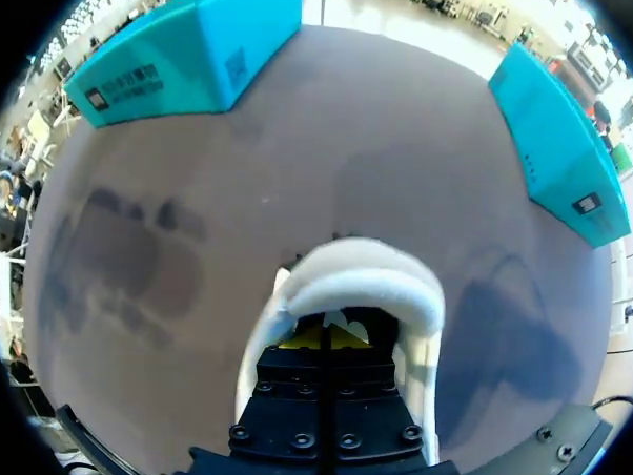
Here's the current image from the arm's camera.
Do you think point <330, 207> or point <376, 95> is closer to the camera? Point <330, 207>
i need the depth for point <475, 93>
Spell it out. Twenty-six centimetres
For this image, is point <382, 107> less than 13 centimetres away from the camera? No
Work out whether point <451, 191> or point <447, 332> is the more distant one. Point <451, 191>
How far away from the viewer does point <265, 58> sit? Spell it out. Twenty-three centimetres
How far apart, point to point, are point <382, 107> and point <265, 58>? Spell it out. Eighteen centimetres
